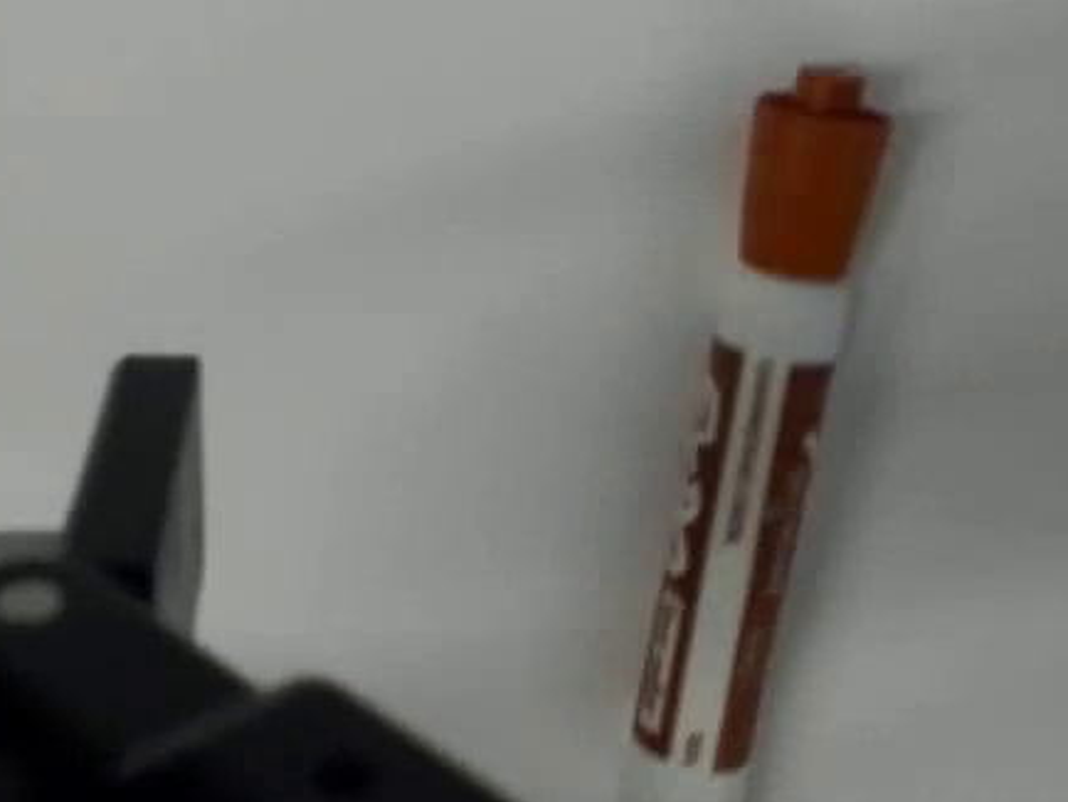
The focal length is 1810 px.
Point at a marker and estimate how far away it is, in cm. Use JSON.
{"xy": [822, 136], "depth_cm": 24.9}
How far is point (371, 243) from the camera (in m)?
0.265
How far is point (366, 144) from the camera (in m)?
0.261
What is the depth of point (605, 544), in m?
0.277
